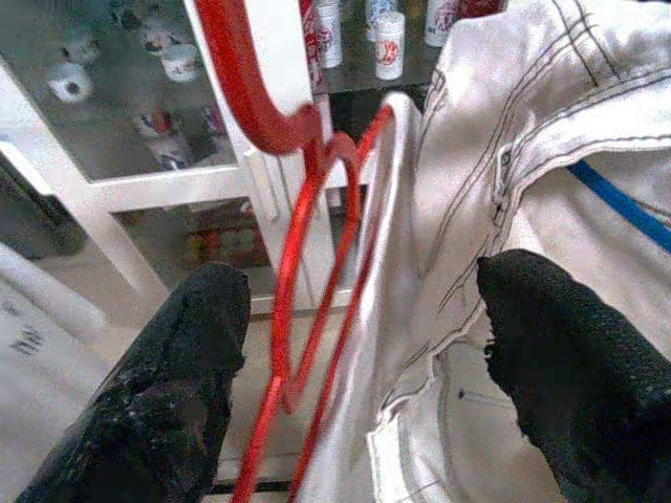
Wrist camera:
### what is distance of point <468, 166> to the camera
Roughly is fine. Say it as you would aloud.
twenty-two centimetres

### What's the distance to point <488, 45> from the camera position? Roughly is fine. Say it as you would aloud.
twenty centimetres

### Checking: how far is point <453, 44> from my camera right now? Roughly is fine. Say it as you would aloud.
twenty-one centimetres

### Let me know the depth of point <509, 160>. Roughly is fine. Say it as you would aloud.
seventeen centimetres

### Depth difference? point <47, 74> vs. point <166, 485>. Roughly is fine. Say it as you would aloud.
fifty-six centimetres

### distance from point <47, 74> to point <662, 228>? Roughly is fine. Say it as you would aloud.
seventy-six centimetres

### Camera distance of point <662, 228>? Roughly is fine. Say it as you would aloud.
fifteen centimetres

